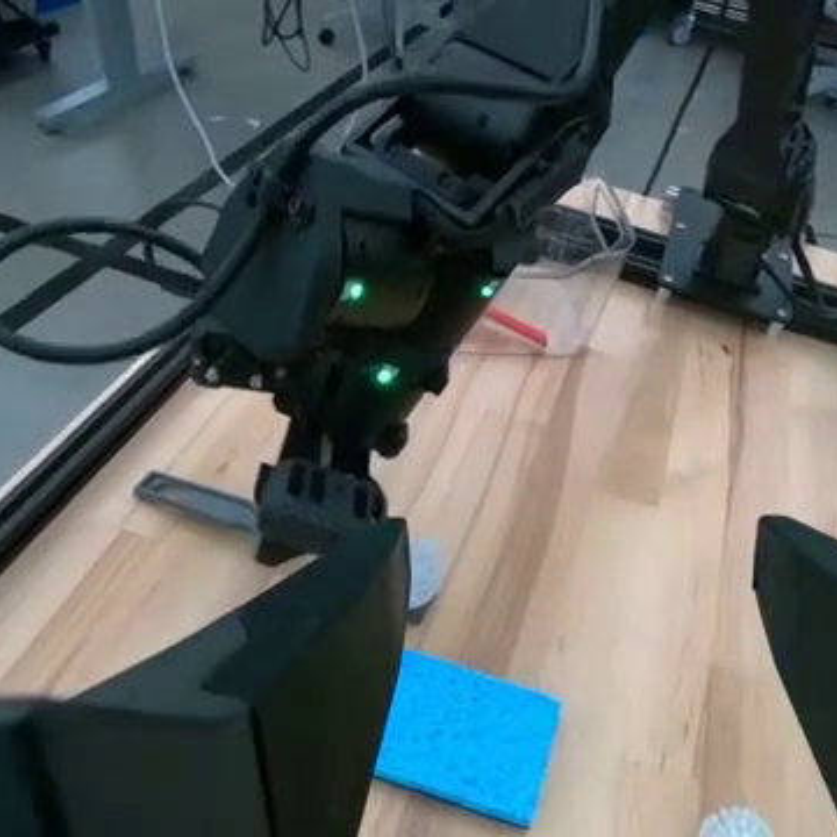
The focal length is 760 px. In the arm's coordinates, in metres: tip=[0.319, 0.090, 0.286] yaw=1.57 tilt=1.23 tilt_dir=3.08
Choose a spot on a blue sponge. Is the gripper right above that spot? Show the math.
Blue sponge: pixel (470, 731)
Going straight down, the gripper lands: below the picture
Gap right in the picture ≈ 0.007 m
Gap up in the picture ≈ 0.115 m
Picture right, in the arm's axes = (cos(yaw), sin(yaw)) = (cos(1.57), sin(1.57)) = (0.001, 1.000)
Picture up, in the arm's axes = (-sin(yaw), cos(yaw)) = (-1.000, 0.001)
Move = gap right * picture right + gap up * picture up = 0.007 * (0.001, 1.000) + 0.115 * (-1.000, 0.001) = (-0.115, 0.007) m
New position = tip + move = (0.319, 0.090) + (-0.115, 0.007) = (0.204, 0.097) m
Length of the move = sqrt((-0.115)^2 + 0.007^2) = 0.115 m
Lined up (within 0.02 m)? 0.115 >= 0.02, so no
